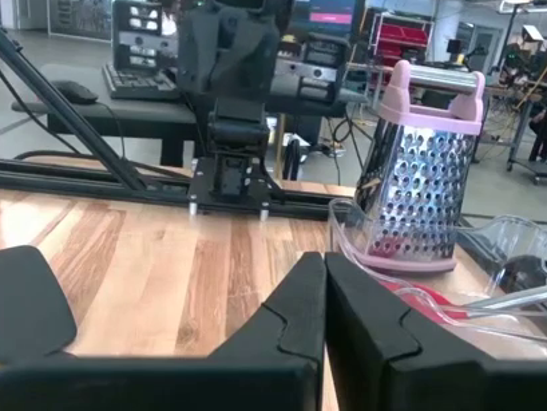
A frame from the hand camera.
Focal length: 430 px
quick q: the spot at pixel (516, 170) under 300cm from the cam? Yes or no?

no

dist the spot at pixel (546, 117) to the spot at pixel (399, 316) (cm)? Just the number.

519.9

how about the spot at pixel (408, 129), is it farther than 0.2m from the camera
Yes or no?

yes

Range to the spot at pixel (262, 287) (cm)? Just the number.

49.0

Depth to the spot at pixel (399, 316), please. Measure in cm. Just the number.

7.0

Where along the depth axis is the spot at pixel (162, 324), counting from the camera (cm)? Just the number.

41.0

